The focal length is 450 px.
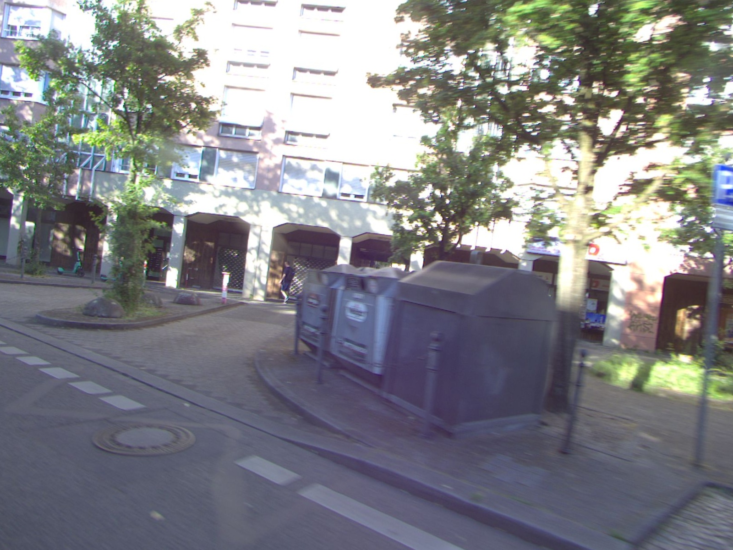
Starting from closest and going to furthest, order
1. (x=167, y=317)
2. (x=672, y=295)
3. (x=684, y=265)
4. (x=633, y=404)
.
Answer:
(x=633, y=404) → (x=167, y=317) → (x=684, y=265) → (x=672, y=295)

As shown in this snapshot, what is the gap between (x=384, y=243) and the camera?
22.0 meters

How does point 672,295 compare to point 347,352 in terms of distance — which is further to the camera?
point 672,295

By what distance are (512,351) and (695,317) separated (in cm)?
2073

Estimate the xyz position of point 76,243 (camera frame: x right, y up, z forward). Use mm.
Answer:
(-14892, 1575, 23166)

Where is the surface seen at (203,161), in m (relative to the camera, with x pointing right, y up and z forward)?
(-7.31, 4.91, 20.35)

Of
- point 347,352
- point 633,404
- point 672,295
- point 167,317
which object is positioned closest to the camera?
point 347,352

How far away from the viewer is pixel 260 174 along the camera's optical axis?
20.0m

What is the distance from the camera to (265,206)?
19976 mm

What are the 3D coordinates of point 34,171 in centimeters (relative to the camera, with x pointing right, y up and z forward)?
(-1194, 359, 1624)

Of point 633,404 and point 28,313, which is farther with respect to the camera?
point 28,313

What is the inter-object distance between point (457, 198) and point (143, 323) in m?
8.68

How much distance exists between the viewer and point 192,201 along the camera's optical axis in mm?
20244

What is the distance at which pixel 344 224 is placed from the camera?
1971cm

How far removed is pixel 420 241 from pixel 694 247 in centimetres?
981

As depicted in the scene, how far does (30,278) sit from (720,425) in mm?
20360

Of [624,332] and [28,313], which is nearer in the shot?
[28,313]

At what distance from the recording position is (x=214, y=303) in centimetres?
1528

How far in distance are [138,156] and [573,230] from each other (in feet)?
30.1

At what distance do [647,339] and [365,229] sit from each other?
12.4 metres

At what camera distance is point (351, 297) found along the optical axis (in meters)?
6.58

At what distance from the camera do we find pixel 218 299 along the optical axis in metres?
18.6

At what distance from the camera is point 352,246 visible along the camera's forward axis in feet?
72.7
